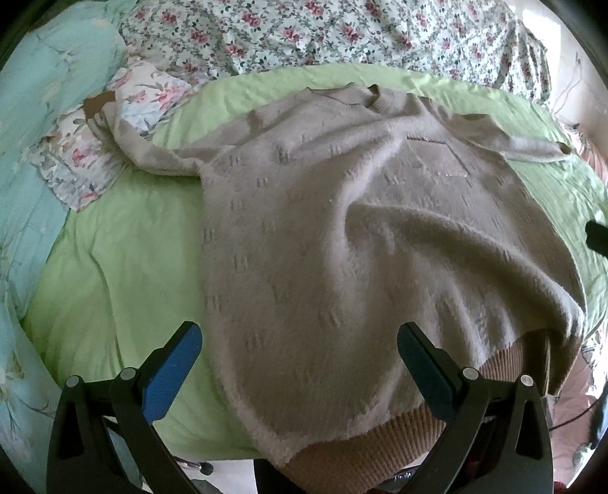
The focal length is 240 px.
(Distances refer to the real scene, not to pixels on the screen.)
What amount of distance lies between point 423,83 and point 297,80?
33.1 cm

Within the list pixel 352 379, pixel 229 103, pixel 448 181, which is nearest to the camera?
pixel 352 379

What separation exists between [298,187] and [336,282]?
0.133 m

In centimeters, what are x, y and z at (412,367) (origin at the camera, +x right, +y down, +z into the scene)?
(4.7, 5.1, 8.4)

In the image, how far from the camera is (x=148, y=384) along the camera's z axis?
5.4 centimetres

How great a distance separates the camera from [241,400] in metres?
0.162

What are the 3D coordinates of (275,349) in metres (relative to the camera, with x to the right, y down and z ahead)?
(-0.024, 0.087, 0.185)

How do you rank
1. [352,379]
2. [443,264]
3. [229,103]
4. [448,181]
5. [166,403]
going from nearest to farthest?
[166,403] → [352,379] → [443,264] → [448,181] → [229,103]

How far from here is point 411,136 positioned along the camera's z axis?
1.063 feet

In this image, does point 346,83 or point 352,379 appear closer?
point 352,379

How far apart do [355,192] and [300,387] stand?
21.7 cm

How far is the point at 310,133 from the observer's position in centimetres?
33.9

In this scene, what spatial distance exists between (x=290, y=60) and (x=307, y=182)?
0.472m

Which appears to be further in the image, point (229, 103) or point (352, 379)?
point (229, 103)

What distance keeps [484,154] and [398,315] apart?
341 mm

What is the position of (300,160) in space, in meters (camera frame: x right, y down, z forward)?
(-0.004, -0.119, 0.310)

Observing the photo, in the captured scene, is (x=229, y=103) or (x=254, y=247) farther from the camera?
(x=229, y=103)

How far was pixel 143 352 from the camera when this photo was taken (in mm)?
182

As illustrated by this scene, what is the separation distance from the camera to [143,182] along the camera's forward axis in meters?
0.344

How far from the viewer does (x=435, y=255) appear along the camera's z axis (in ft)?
0.706

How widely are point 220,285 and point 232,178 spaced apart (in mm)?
151

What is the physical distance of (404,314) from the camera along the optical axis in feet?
0.617

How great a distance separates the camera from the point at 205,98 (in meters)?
0.462
